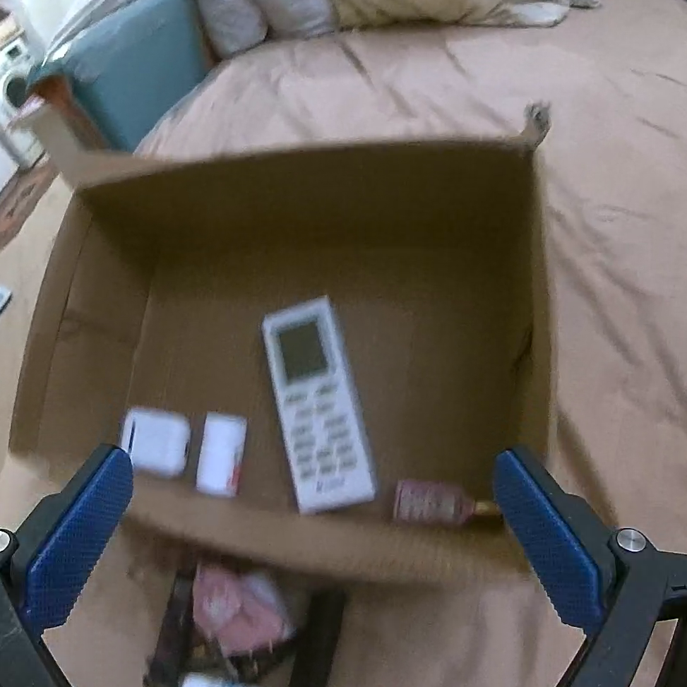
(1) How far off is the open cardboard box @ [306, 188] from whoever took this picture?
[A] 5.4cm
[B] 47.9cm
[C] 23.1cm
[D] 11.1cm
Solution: C
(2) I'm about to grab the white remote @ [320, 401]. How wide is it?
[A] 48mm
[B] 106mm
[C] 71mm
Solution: A
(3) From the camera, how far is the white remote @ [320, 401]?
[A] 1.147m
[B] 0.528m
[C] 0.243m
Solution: C
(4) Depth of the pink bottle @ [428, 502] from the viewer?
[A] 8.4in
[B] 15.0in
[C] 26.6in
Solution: A
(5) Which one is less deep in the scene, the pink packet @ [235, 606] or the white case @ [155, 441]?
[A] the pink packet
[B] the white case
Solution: A
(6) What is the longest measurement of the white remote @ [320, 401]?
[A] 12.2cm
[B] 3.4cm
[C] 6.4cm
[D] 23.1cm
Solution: A
